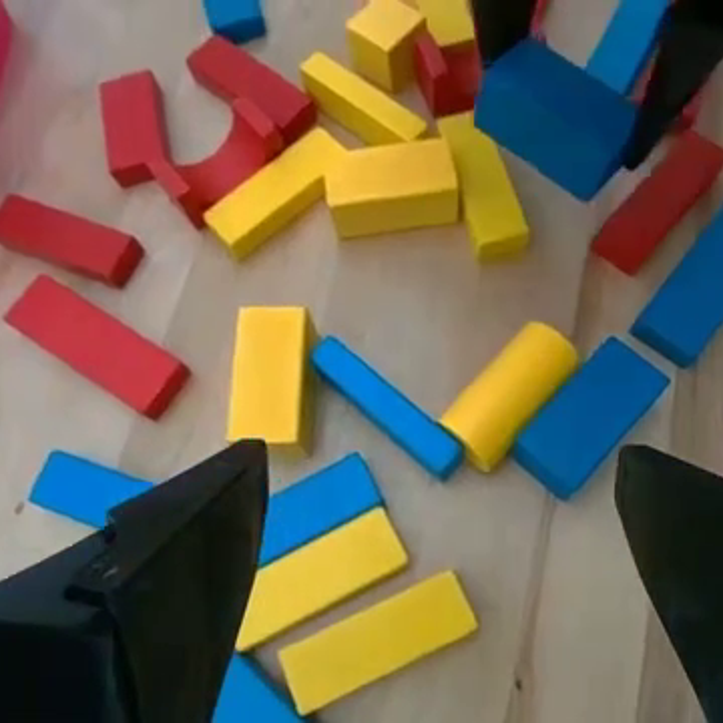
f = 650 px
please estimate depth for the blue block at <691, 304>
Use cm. 28.4 cm
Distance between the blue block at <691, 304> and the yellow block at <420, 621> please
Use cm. 17.8 cm
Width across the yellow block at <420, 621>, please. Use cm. 2.4 cm
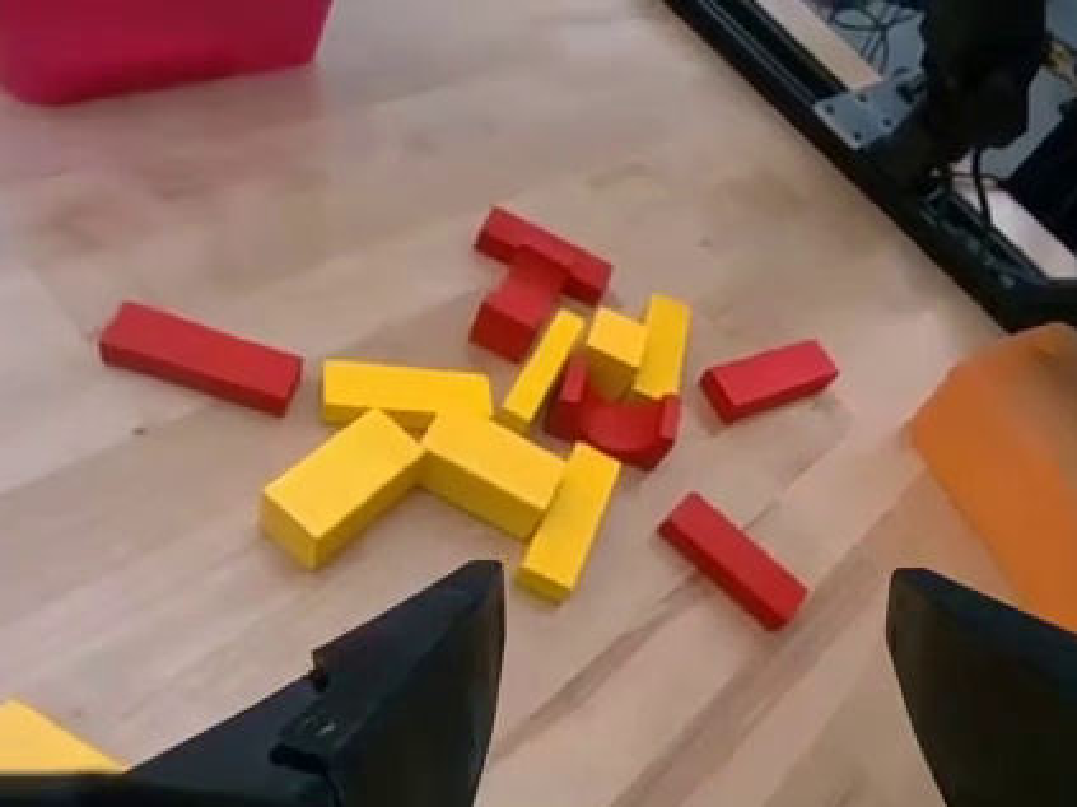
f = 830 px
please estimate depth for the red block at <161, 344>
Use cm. 33.9 cm
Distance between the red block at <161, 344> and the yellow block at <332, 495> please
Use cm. 10.1 cm
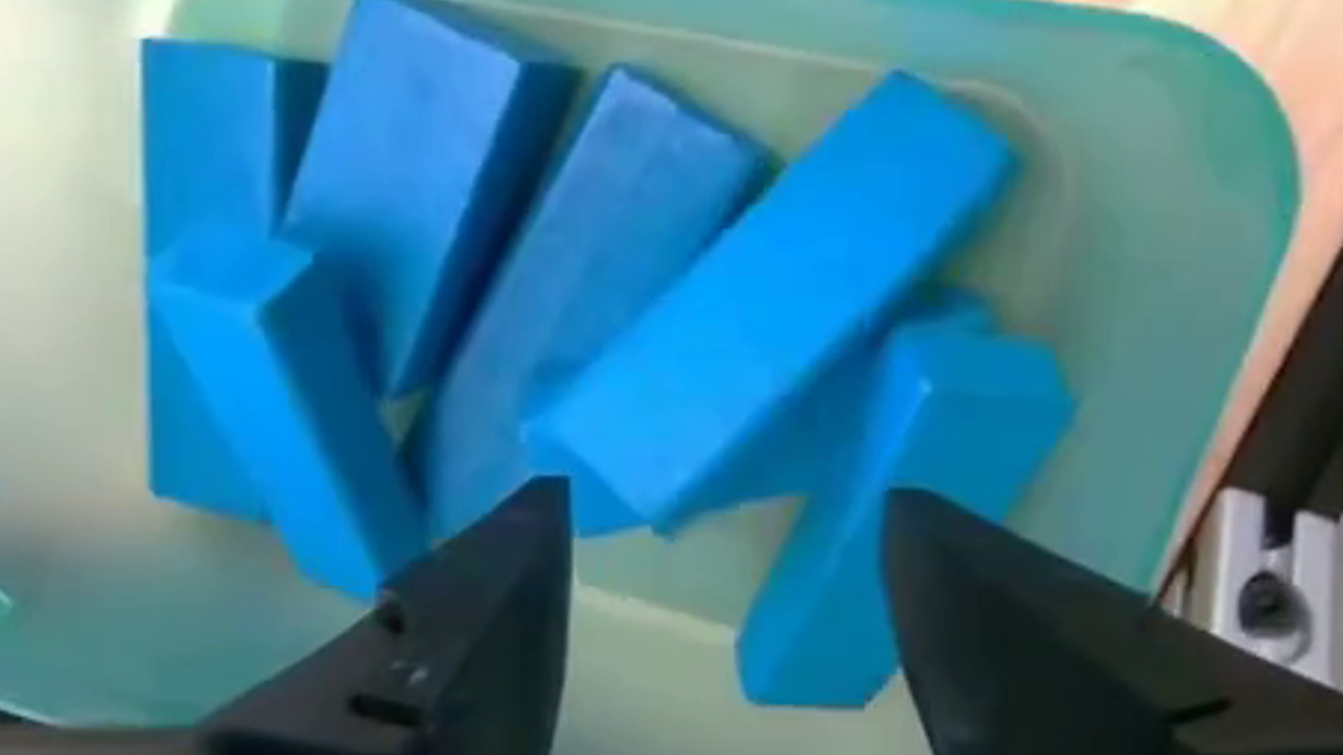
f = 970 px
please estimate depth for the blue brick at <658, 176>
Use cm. 15.6 cm
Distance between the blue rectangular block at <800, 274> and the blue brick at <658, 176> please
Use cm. 2.9 cm
